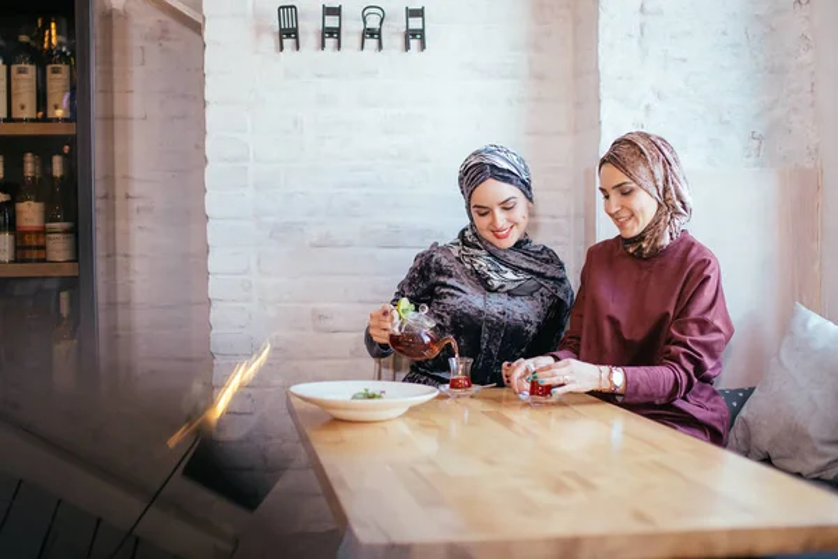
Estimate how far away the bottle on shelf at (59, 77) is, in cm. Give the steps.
Edges: (58, 35), (58, 120)
Physical size: about 24.0 cm
Size in pixels = 120 - 35 = 85 px
Focal length: about 890 px
Depth = focal length * physical size / size in pixels = 890 * 24.0 / 85 = 251.3 cm
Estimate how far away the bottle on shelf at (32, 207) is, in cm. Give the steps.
Edges: (28, 152), (30, 262)
Physical size: about 31.8 cm
Size in pixels = sqrt((30 - 28)^2 + (262 - 152)^2) = 110 px
Depth = focal length * physical size / size in pixels = 890 * 31.8 / 110 = 257.3 cm
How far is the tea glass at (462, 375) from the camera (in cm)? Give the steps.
Edges: (460, 356), (460, 390)
Physical size: about 7.5 cm
Size in pixels = 390 - 356 = 34 px
Depth = focal length * physical size / size in pixels = 890 * 7.5 / 34 = 196.3 cm
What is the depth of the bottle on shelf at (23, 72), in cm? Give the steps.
Edges: (23, 33), (23, 120)
Physical size: about 25.0 cm
Size in pixels = 120 - 33 = 87 px
Depth = focal length * physical size / size in pixels = 890 * 25.0 / 87 = 255.7 cm
